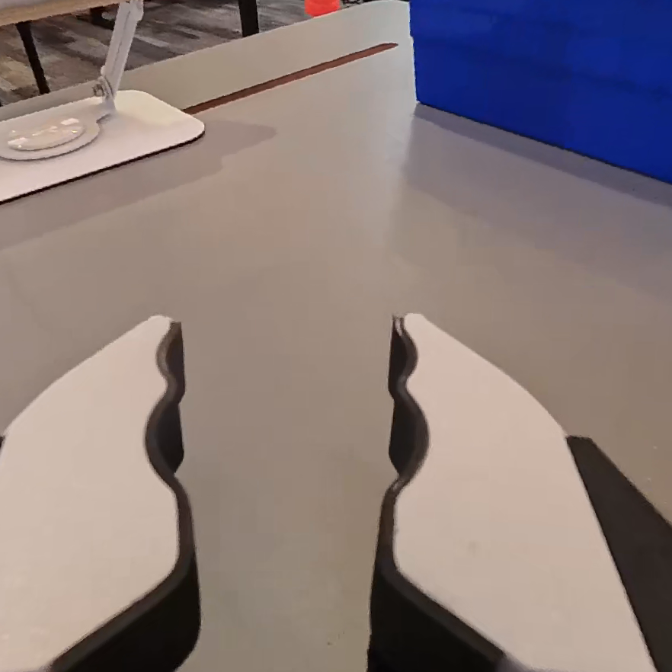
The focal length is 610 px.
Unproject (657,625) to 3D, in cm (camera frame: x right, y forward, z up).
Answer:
(3.4, 6.7, -3.1)

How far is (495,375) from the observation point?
4.25 inches

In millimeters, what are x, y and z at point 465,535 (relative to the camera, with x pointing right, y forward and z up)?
(16, 77, -25)

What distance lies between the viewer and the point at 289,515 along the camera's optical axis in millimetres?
213

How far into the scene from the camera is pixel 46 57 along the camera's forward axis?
3545 mm

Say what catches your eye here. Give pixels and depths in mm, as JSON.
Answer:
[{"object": "white stand", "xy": [45, 148], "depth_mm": 472}, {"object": "blue bin", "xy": [670, 78], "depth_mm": 363}]

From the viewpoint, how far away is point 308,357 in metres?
0.28

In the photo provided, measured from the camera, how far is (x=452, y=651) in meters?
0.07

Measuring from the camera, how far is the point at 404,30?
72.1cm

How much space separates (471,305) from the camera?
307 millimetres

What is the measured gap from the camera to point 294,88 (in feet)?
1.92
